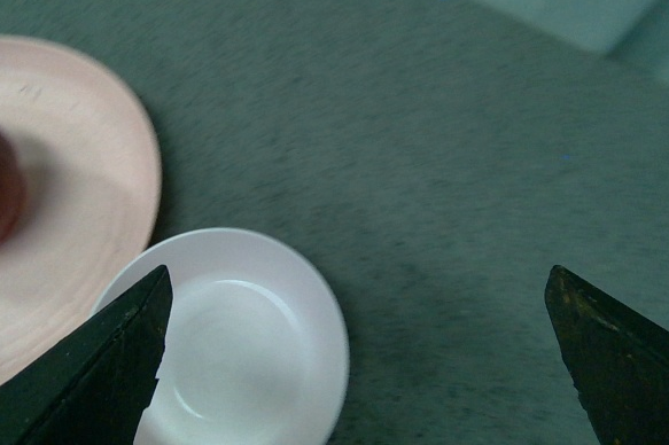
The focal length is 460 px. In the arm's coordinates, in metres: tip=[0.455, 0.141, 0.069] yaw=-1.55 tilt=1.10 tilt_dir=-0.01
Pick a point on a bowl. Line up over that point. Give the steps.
Bowl: at (251, 373)
Going straight down, the gripper lands at: (305, 383)
Gap right in the image ≈ -0.028 m
Gap up in the image ≈ 0.006 m
Image right, in the arm's axes = (cos(yaw), sin(yaw)) = (cos(-1.55), sin(-1.55)) = (0.021, -1.000)
Image up, in the arm's axes = (-sin(yaw), cos(yaw)) = (1.000, 0.021)
Move = gap right × image right + gap up × image up = -0.028 × (0.021, -1.000) + 0.006 × (1.000, 0.021) = (0.005, 0.028) m
Goal = tip + move = (0.455, 0.141) + (0.005, 0.028) = (0.460, 0.169) m
Distance to move = √(0.005² + 0.028²) = 0.028 m
Lined up before the move (within 0.02 m)? 0.028 ≥ 0.02, so no
